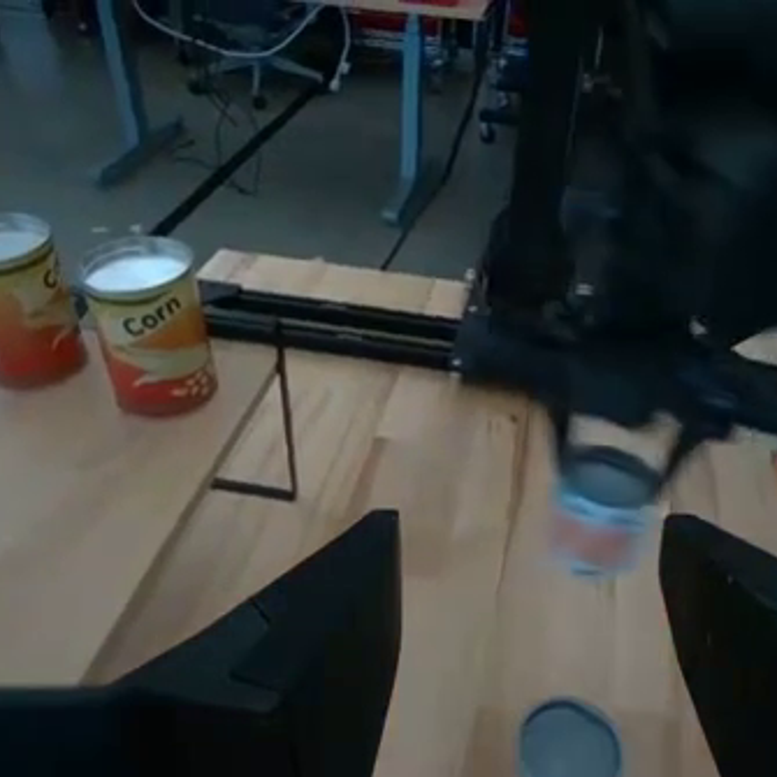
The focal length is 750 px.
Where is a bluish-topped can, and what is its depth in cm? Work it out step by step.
Position in the image: (569, 731)
Opposite edges: (520, 766), (622, 766)
Apparent size = 622 − 520 = 102 px
Real size ≈ 6.1 cm
Depth = focal length × real size ÷ apparent size = 750 × 6.1 ÷ 102 = 44.9 cm
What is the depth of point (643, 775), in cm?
49.1
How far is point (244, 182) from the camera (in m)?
3.193
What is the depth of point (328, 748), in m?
0.069
